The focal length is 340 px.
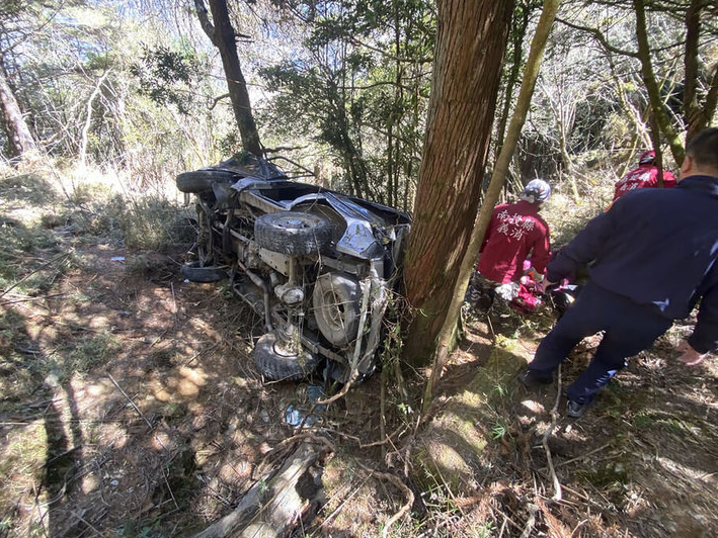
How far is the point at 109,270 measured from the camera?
4.50 metres

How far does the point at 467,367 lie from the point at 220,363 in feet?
7.53

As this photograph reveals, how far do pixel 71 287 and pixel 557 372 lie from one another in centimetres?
502

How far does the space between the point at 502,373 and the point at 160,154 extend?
28.6 feet

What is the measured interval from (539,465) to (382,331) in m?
1.26

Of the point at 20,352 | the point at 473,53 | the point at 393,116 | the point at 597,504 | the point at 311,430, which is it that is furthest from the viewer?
the point at 393,116

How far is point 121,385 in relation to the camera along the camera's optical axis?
2911 millimetres

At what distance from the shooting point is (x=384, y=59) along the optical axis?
14.1 ft

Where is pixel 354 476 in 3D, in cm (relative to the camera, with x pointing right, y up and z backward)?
(-2, -126, -208)

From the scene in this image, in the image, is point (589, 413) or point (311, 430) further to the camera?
point (311, 430)

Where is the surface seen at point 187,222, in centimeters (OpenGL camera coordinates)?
(-289, 79, -574)

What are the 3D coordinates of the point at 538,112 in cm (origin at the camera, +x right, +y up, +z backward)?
(369, 323, -691)

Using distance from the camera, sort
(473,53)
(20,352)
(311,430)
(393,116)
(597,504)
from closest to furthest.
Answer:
(597,504) → (473,53) → (311,430) → (20,352) → (393,116)

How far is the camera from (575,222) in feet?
17.2

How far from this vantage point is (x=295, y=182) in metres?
4.32

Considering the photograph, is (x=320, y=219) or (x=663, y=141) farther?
(x=663, y=141)

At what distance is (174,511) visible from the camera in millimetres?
2233

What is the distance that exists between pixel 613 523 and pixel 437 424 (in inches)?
35.5

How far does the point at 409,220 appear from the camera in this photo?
306 centimetres

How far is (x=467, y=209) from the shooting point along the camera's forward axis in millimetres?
2258

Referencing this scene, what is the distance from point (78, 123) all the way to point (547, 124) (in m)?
11.5

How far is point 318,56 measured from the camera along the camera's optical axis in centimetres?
440
